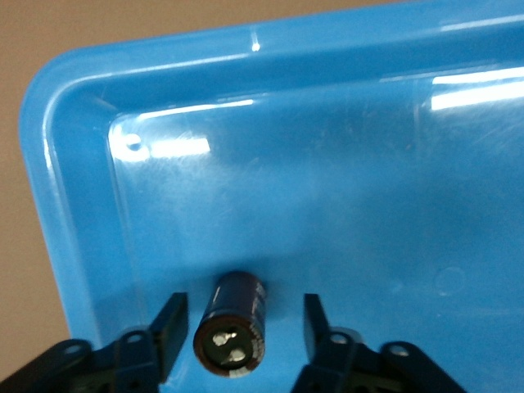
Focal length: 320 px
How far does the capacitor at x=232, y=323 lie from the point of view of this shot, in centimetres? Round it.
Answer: 13 centimeters
